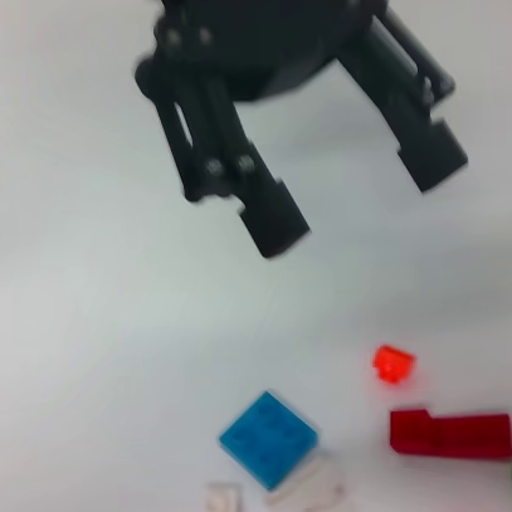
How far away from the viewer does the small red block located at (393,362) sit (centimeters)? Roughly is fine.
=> Its depth is about 34 cm.
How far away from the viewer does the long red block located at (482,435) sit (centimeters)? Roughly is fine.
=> Its depth is about 32 cm.
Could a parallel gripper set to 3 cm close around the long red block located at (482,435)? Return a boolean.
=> true
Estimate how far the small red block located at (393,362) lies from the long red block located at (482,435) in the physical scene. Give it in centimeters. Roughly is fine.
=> Estimated: 5 cm.
